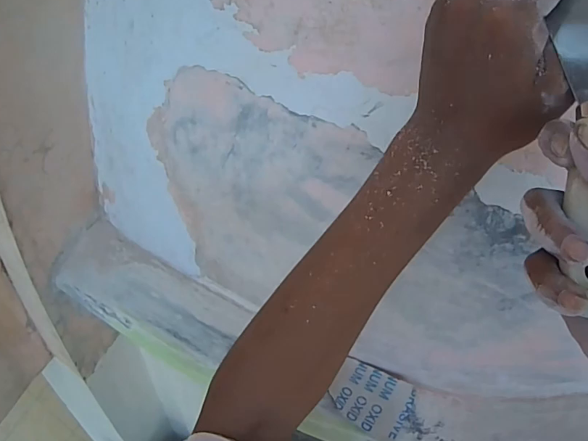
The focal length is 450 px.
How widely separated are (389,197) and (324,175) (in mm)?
133

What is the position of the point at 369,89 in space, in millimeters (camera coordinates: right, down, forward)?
(50, -91, 297)

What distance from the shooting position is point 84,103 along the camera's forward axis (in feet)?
1.47

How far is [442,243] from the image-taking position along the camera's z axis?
346mm

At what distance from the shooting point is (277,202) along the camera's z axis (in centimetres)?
39.9

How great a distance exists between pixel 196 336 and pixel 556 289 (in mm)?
407

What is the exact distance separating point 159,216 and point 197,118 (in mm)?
158

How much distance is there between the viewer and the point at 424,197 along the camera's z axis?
219 millimetres

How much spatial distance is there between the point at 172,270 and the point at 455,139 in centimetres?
42.3

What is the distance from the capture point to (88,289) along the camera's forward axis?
0.50 meters

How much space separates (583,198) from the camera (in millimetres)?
145

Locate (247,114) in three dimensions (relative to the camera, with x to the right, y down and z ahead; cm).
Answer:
(-4.0, -8.5, 36.0)

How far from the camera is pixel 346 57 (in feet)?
0.96

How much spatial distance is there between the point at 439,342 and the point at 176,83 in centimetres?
34.5

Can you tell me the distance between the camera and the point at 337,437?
411mm

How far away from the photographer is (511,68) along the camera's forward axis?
17.0cm

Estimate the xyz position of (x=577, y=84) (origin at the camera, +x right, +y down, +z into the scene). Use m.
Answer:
(0.122, -0.059, 0.159)
